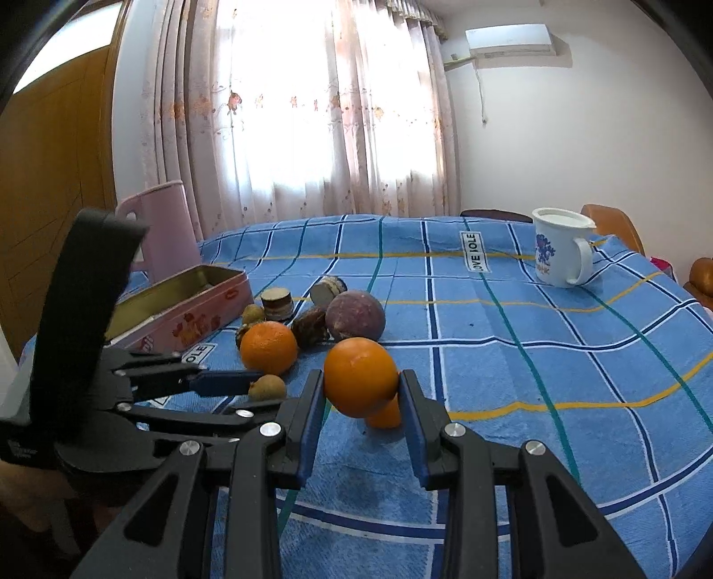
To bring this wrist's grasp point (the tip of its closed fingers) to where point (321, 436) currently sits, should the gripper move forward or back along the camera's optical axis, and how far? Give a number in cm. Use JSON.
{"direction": "forward", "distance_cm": 2.4}

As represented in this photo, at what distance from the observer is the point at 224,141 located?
968 mm

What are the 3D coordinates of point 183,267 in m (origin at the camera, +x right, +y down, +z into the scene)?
(-0.382, -0.086, 0.502)

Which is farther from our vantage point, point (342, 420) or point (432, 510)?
point (342, 420)

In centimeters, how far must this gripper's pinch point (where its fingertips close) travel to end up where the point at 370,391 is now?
2.3

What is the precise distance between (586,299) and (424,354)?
0.25m

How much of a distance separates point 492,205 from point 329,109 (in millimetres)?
1705

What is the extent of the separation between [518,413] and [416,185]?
84.02 inches

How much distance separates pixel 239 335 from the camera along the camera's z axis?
0.23m

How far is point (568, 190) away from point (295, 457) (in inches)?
101.21

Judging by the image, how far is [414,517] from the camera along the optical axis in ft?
0.33

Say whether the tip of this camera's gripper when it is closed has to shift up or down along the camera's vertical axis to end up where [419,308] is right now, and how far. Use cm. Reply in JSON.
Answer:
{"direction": "up", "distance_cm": 3.4}

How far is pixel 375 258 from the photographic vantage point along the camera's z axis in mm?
446

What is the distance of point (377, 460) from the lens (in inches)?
5.25

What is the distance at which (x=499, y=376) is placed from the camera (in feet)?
0.58

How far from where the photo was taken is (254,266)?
1.609ft

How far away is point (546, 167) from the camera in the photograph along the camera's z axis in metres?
1.70

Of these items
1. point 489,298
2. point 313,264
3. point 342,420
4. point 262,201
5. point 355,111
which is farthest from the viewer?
point 355,111

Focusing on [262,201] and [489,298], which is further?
[262,201]

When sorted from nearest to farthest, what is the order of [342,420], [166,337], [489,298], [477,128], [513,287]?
[342,420]
[166,337]
[489,298]
[513,287]
[477,128]

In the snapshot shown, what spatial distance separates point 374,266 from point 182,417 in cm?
35.5

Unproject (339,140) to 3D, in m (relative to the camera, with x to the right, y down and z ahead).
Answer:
(-0.109, -0.924, 1.325)

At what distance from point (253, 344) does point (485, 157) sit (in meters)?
2.62

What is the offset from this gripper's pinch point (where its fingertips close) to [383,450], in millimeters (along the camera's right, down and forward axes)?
(13, 45, 11)

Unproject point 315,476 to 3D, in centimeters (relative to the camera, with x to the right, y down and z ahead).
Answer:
(-2.4, 9.2, 12.7)

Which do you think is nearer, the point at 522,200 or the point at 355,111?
the point at 355,111

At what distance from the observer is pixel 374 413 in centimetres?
11.2
